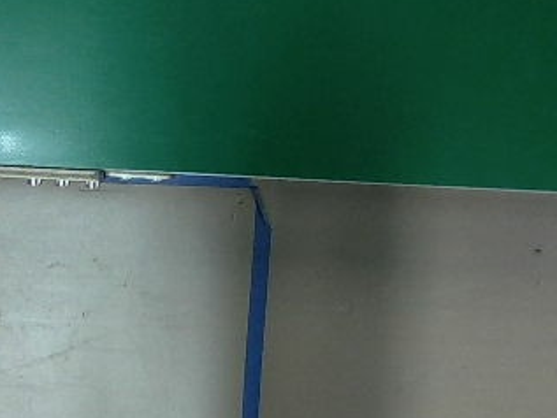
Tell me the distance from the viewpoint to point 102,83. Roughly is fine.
around 38 centimeters
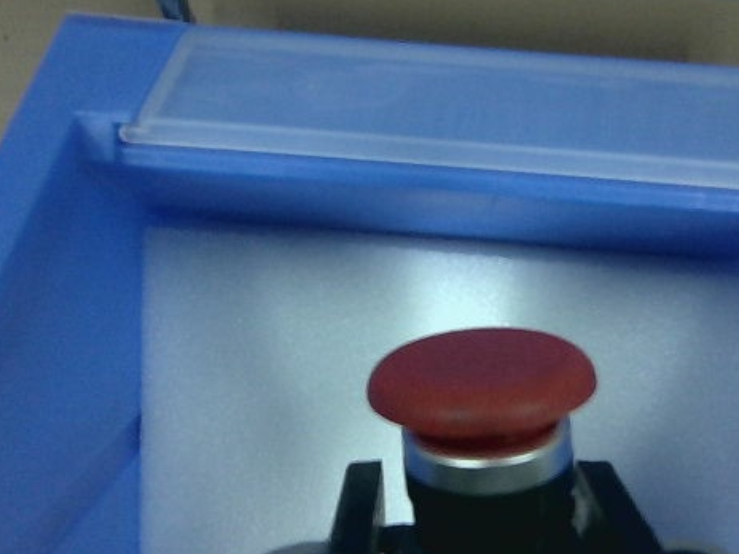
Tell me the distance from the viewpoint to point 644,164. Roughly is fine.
around 15 centimeters
